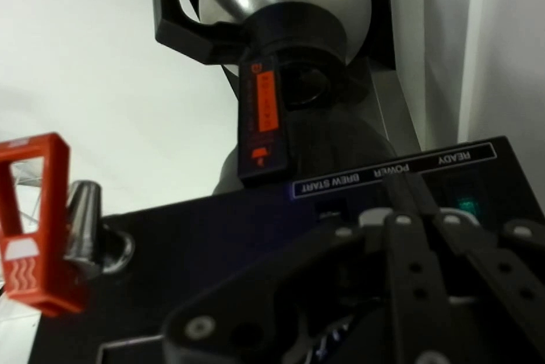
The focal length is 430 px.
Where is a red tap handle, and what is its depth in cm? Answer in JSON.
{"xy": [44, 280], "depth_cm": 14.4}
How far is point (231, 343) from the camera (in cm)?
8.5
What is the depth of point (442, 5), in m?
0.454
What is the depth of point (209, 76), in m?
0.587
